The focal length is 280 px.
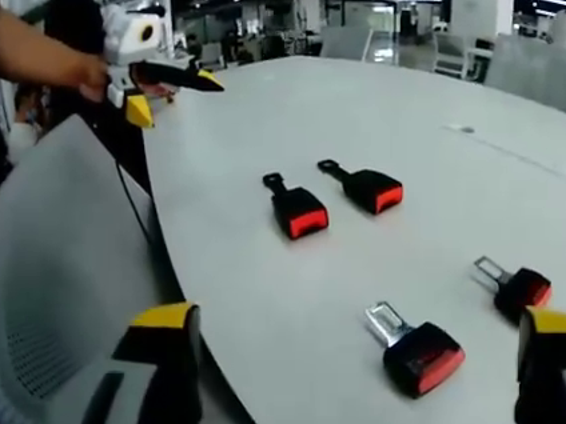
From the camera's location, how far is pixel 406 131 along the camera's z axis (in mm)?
526

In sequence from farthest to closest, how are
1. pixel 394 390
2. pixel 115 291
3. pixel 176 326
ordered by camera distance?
pixel 115 291 > pixel 394 390 > pixel 176 326

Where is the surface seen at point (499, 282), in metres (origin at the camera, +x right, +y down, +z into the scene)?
(0.195, 0.071, 0.199)

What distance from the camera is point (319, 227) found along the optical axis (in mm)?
319

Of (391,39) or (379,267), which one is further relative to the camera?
(391,39)

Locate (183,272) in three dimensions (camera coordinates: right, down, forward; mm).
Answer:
(-115, 69, 302)

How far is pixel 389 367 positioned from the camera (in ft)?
0.58

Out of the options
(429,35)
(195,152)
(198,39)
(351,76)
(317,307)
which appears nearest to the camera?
(317,307)

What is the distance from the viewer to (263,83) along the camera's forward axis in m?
1.08

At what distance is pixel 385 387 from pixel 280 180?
312mm

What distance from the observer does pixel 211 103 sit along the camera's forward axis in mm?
912

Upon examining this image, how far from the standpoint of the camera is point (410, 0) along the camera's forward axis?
15.224ft

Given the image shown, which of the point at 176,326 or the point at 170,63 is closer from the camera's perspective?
the point at 176,326

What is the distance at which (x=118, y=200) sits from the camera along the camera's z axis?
0.35 meters

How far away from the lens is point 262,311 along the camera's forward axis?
25.0 cm

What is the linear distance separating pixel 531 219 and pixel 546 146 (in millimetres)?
340

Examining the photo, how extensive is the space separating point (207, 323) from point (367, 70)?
123.8 centimetres

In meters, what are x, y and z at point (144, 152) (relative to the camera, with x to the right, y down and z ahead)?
(-0.350, -0.135, 0.631)

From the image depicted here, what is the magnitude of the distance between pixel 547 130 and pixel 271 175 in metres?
0.73

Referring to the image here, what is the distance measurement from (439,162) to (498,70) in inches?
34.30

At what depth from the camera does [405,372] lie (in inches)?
6.29

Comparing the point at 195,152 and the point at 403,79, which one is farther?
the point at 403,79

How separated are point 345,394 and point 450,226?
0.751 feet
